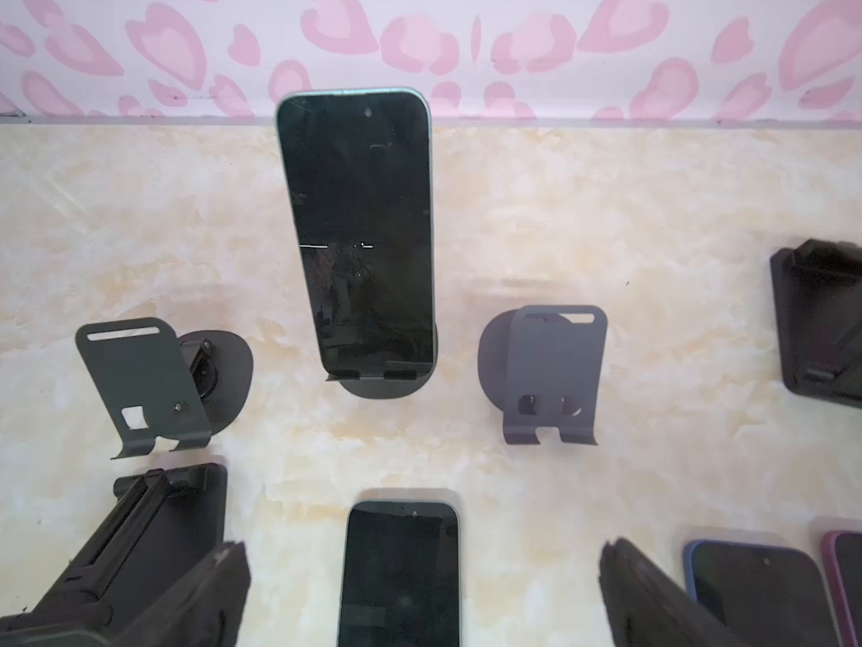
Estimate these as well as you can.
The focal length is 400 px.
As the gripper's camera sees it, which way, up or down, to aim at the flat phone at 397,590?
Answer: down
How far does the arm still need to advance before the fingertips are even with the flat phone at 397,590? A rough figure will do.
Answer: 3 in
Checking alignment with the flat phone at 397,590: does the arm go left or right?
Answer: left
